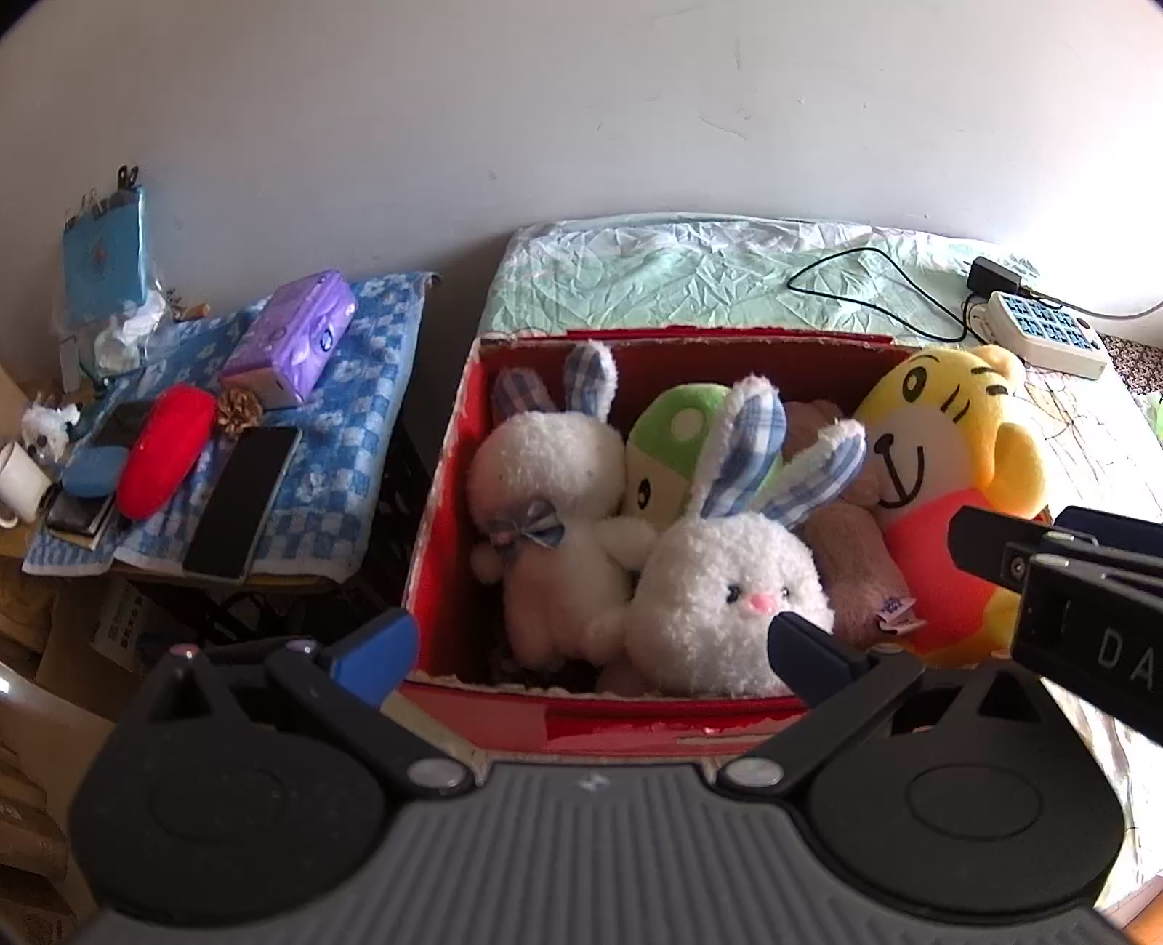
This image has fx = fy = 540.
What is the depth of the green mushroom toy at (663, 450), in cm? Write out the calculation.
Actual size: about 6.2 cm
Endpoints: (639, 516), (689, 384)
Apparent size = sqrt((689 - 639)^2 + (516 - 384)^2) = 141 px
Distance from the camera = focal length * actual size / apparent size = 540 * 6.2 / 141 = 23.7 cm
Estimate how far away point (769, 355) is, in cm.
27.3
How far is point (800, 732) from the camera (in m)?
0.067
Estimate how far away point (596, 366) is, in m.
0.266
